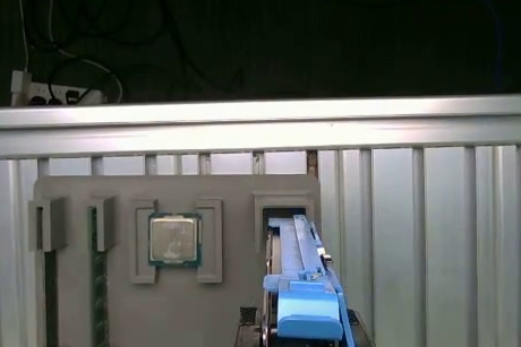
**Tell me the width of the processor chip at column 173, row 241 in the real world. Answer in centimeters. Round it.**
Roughly 3 centimeters.

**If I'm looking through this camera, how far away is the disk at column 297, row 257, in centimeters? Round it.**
Close to 17 centimeters.

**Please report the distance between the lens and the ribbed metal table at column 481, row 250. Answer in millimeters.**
Close to 341 millimeters.

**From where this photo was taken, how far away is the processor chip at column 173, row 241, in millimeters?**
I'd estimate 314 millimeters.

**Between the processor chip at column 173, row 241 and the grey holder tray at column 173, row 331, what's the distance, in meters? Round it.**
Estimated: 0.07 meters.

